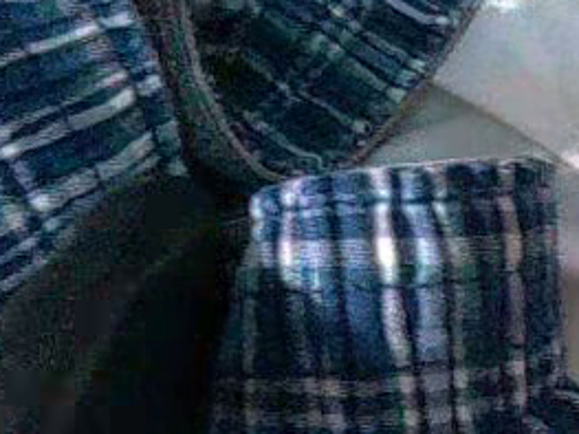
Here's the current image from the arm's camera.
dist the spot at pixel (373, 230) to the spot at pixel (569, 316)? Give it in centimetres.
about 4.0cm
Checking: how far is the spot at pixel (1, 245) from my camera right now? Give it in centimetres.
about 9.9cm
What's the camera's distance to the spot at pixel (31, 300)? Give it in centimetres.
about 7.8cm
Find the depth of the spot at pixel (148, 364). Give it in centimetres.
about 8.2cm
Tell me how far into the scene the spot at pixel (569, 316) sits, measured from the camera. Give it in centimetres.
about 11.3cm
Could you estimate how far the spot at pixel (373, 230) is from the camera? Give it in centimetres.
about 8.6cm
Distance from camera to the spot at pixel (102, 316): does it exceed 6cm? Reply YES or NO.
YES
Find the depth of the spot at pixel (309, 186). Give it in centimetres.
about 8.9cm
